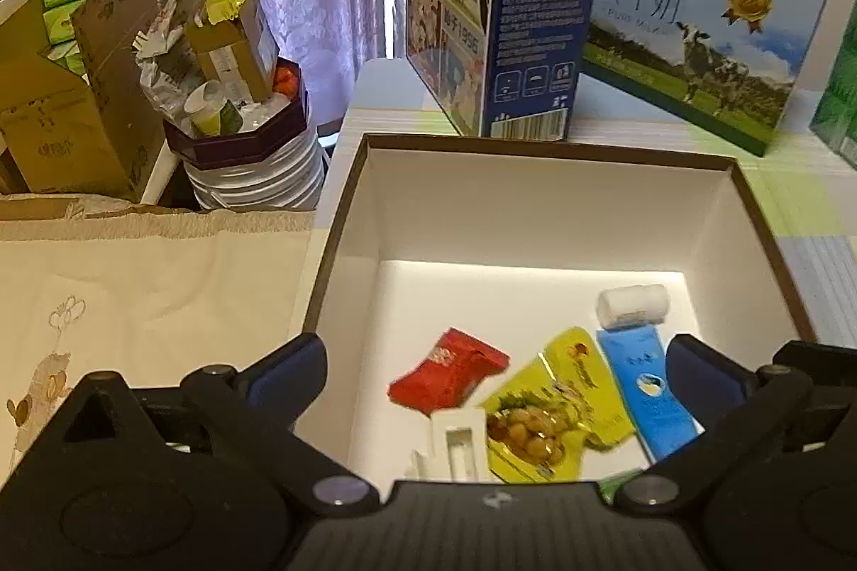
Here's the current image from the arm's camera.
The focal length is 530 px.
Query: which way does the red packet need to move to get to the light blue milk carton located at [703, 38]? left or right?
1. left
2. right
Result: 2. right
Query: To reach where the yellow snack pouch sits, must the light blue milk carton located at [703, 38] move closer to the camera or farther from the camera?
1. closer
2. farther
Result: 1. closer
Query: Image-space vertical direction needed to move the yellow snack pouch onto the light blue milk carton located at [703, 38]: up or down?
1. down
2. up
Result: 2. up
